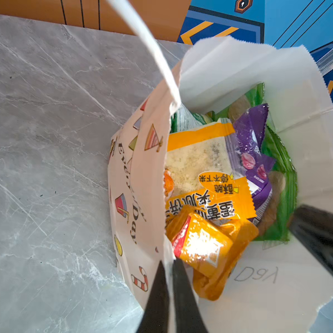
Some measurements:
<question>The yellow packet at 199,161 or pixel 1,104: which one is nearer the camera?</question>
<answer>the yellow packet at 199,161</answer>
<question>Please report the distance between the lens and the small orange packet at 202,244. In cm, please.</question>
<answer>I'd say 13.4cm.</answer>
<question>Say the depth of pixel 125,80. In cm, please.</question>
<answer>It's roughly 41.8cm from the lens.</answer>
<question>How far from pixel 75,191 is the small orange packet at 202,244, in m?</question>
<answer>Roughly 0.266m.</answer>
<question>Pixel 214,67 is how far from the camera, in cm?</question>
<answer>About 15.2cm.</answer>
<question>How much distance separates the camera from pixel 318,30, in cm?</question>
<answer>Roughly 56.0cm.</answer>
